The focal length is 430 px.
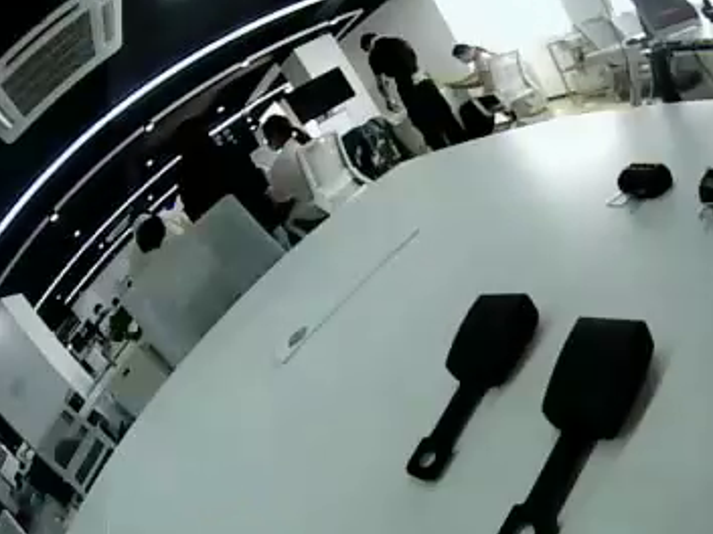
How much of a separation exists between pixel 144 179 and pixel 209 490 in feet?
21.184

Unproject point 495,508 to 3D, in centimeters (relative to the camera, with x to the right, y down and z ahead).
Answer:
(8.5, 15.8, 23.8)

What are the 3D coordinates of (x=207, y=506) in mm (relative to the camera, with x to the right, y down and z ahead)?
(-173, 231, 383)

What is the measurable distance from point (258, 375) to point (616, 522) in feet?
1.835

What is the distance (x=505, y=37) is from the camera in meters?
4.801

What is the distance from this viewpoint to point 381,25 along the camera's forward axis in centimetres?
588.5

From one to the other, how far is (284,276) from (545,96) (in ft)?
15.630

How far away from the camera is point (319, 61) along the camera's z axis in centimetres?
573.4

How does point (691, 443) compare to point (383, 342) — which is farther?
point (383, 342)

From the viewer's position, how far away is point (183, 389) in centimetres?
77.2

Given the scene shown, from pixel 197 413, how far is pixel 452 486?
479mm

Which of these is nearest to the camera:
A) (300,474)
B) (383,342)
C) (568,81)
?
(300,474)

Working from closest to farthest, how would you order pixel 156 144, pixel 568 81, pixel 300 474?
pixel 300 474, pixel 568 81, pixel 156 144

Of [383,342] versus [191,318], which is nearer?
[383,342]

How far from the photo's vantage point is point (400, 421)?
381 mm

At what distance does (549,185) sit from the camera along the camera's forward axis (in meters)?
0.744

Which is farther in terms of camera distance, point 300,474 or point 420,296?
point 420,296

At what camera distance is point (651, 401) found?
25.6cm

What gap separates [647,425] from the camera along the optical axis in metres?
0.237

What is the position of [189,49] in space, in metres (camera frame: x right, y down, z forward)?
(-2.212, -2.702, 4.545)

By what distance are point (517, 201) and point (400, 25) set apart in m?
6.054

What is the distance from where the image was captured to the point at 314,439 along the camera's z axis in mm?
412

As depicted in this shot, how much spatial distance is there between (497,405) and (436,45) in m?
6.126
